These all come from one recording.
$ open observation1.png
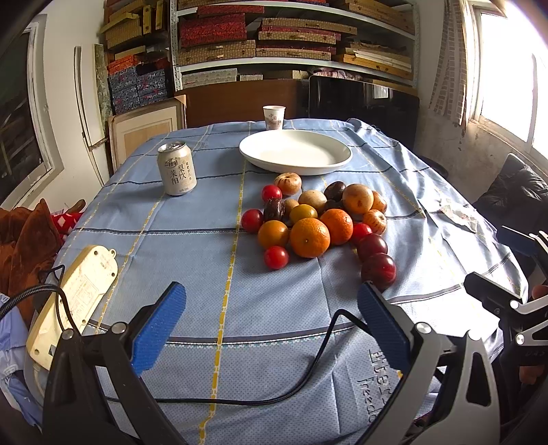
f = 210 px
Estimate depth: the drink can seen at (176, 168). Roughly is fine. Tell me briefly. I'd estimate 0.33 m.
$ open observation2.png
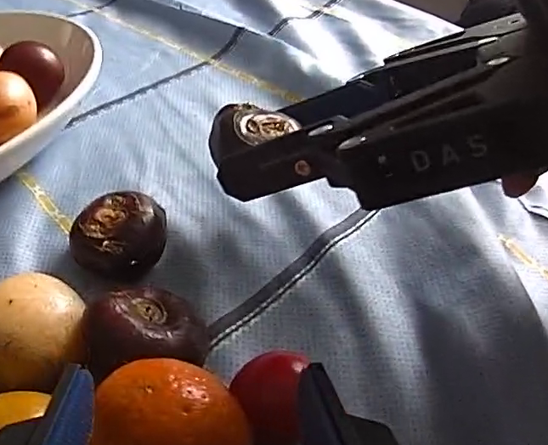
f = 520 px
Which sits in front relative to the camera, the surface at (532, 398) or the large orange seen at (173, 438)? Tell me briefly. That's the large orange seen at (173, 438).
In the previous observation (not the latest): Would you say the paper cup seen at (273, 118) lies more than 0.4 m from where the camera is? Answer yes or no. yes
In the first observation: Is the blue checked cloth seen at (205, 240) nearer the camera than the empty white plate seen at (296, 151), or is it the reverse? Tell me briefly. The closer one is the blue checked cloth.
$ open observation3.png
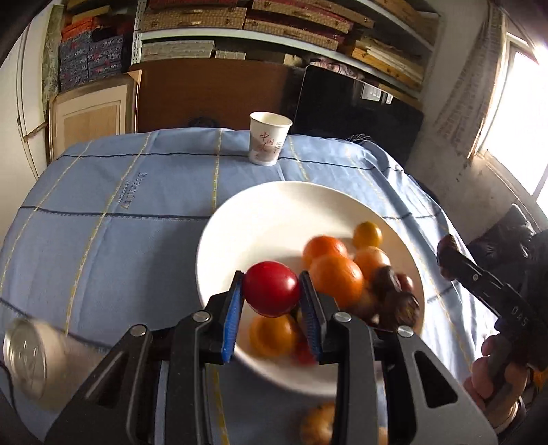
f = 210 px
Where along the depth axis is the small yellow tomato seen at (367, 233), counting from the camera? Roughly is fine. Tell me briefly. Approximately 0.24 m.
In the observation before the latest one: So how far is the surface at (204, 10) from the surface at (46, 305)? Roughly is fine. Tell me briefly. About 0.31 m, straight-line.
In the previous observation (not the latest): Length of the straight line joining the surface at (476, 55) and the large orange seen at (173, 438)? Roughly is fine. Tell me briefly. Estimated: 0.17 m.
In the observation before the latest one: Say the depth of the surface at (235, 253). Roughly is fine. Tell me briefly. About 0.22 m from the camera.
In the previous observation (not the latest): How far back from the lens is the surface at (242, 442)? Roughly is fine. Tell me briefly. Close to 0.12 m.
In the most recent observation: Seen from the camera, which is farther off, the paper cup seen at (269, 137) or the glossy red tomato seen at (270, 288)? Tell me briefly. I think the paper cup.
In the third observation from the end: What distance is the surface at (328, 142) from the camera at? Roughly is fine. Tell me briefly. Looks like 0.51 m.
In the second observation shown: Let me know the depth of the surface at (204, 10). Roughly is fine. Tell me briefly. The depth is 0.39 m.
